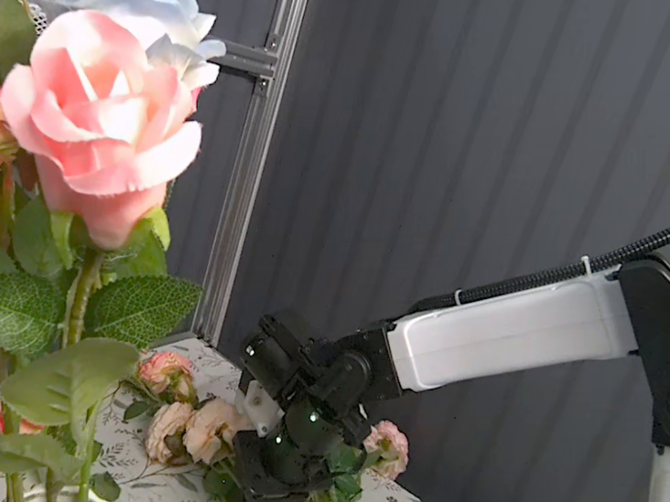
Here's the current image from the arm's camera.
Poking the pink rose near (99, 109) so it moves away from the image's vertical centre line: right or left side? right
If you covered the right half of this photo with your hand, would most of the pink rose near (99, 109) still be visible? yes
